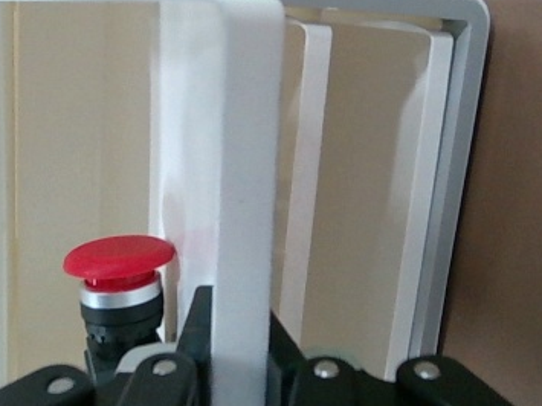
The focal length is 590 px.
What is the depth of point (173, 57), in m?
0.231
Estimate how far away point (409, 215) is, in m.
0.296
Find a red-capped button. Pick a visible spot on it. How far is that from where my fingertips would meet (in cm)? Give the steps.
Where the fingertips would meet: at (236, 344), depth ≈ 16.4 cm
Red-capped button: at (110, 263), depth ≈ 20.7 cm
Forward = object depth − fingertip depth = 20.7 − 16.4 = 4.3 cm
Right of the fingertips ≈ -4.7 cm
Down from the fingertips ≈ -1.2 cm
Straight-line distance = √(forward² + right² + down²) = √(4.3² + (-4.7)² + (-1.2)²) = 6.5 cm
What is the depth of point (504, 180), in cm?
27.2
